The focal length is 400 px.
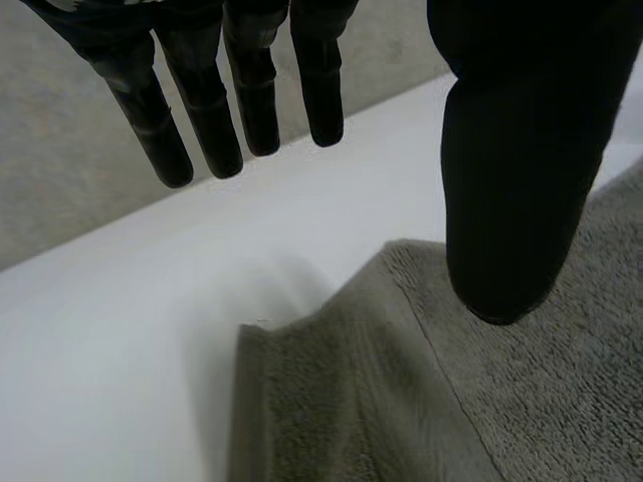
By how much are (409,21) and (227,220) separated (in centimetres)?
47.2

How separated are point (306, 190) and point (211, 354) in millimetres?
216

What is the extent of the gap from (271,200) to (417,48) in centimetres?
42.3

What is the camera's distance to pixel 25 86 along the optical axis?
0.468 meters

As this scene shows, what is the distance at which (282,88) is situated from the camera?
59.5 cm

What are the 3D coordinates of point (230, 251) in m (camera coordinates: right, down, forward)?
(-0.089, 0.007, 0.383)

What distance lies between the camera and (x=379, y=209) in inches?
15.65

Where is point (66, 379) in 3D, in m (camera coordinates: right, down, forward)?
(-0.193, 0.102, 0.295)

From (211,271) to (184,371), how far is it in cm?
10.2

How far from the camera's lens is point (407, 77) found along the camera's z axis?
676 millimetres

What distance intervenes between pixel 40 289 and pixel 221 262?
21.6 centimetres

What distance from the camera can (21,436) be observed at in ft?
0.865

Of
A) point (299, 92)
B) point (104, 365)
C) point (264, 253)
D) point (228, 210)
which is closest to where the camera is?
point (104, 365)

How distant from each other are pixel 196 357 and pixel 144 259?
0.511ft

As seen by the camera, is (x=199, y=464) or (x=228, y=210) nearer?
(x=199, y=464)

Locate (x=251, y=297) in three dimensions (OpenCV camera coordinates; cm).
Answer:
(-6.0, 4.5, 33.6)

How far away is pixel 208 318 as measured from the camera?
1.065 feet

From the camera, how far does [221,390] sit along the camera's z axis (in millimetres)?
276

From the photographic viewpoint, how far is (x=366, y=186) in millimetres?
433

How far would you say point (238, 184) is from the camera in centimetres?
51.8

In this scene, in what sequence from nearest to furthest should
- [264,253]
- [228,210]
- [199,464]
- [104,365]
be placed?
[199,464]
[104,365]
[264,253]
[228,210]

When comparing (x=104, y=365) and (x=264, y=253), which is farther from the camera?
(x=264, y=253)

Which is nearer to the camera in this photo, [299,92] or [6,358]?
[6,358]
